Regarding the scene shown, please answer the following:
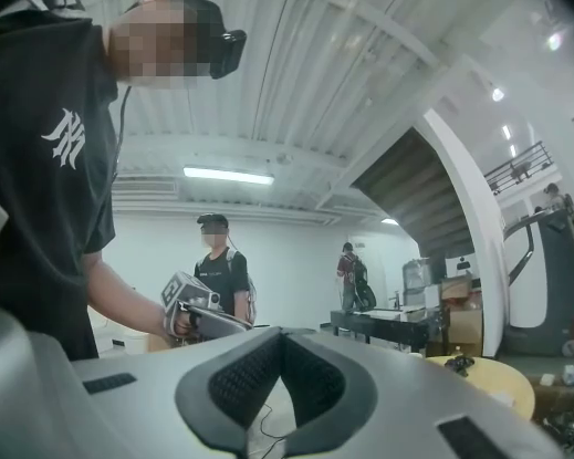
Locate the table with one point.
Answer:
(493, 383)

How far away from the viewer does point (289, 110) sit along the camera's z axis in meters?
1.66

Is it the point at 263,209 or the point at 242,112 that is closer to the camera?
the point at 242,112

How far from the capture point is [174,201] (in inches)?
103.71

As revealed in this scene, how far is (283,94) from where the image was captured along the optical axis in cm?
148.6

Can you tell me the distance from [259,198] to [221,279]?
2.54 metres

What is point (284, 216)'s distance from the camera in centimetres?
320.5

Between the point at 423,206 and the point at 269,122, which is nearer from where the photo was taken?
the point at 269,122

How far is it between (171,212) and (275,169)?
2.17 metres

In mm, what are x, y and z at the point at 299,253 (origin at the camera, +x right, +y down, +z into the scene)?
(251, 495, 3428)

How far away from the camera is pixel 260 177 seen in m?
2.17

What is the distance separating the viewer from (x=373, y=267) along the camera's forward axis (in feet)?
12.68

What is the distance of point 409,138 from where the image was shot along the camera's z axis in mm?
1728

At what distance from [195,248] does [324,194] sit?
2.56 metres

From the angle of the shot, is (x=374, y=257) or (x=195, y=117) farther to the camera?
(x=374, y=257)

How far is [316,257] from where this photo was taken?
3.52 meters

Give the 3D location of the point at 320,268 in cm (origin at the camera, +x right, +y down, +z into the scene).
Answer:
(69.8, 80.1, 344.5)

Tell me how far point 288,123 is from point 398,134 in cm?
125.3
